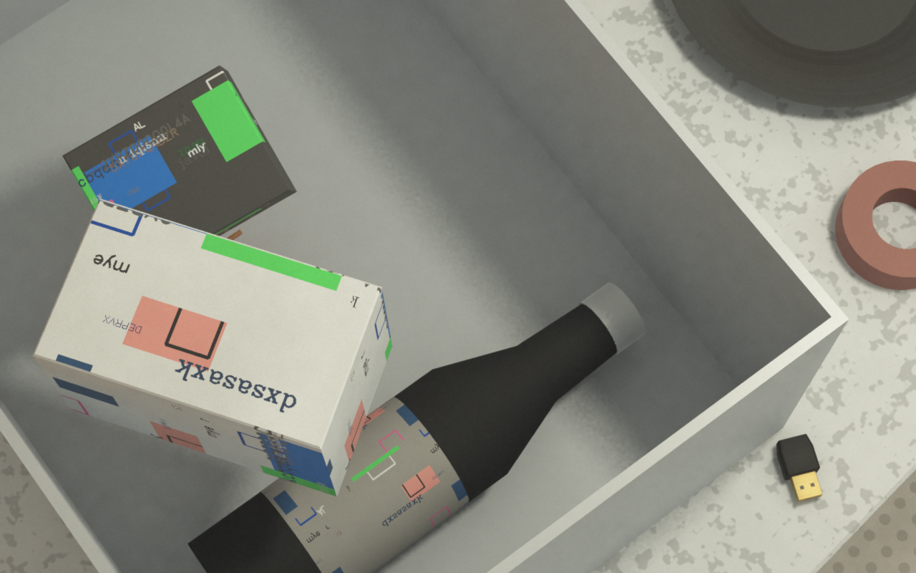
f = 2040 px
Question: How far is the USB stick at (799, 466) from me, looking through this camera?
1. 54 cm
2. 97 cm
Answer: 2.

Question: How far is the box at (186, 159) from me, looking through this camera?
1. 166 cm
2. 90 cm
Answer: 2.

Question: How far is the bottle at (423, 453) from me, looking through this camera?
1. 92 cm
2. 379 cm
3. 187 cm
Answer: 1.

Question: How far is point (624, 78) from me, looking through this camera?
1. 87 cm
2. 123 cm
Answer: 1.

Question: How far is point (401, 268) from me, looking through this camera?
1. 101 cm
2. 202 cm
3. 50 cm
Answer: 1.

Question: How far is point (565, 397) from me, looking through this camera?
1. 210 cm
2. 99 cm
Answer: 2.

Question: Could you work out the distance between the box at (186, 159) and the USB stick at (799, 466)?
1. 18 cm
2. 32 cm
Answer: 2.

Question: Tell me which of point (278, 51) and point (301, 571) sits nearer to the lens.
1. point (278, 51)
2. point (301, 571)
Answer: 2.

